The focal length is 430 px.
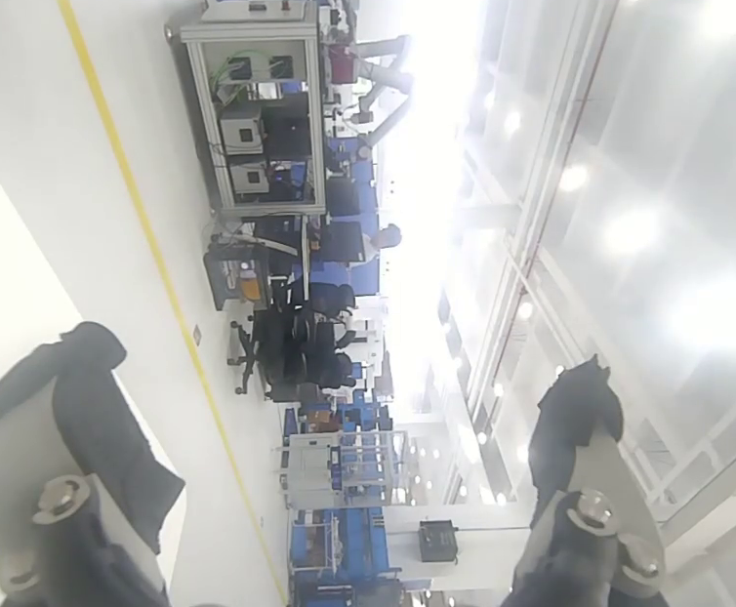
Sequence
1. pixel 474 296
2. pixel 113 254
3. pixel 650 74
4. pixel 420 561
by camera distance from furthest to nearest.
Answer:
pixel 474 296 > pixel 420 561 > pixel 650 74 > pixel 113 254

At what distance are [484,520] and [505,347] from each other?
2.817m

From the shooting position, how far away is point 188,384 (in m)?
2.681

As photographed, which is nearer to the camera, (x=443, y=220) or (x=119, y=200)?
(x=119, y=200)

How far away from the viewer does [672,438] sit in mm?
4847

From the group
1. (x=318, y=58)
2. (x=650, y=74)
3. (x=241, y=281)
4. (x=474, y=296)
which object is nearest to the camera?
(x=318, y=58)

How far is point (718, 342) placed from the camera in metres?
4.399

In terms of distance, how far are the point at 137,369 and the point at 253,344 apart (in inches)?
80.40

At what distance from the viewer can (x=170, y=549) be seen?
2.492ft

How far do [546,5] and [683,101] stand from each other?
247.3 cm

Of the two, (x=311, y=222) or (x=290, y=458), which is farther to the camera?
(x=290, y=458)

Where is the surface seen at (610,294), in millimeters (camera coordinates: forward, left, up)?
(5621, -2976, 46)

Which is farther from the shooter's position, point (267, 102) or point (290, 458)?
point (290, 458)

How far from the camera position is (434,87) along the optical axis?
6.499 m

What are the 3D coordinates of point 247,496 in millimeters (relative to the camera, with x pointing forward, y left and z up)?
(3870, 1157, -1858)

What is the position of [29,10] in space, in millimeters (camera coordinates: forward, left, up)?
(1588, 1177, 993)

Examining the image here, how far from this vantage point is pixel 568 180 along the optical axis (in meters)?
6.286

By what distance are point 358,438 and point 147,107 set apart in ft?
16.713

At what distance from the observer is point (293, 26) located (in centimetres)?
292.7

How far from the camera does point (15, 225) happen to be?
0.444 meters

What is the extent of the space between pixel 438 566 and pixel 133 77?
259.15 inches

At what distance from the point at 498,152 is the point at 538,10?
1.694m

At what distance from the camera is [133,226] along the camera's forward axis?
7.091 feet
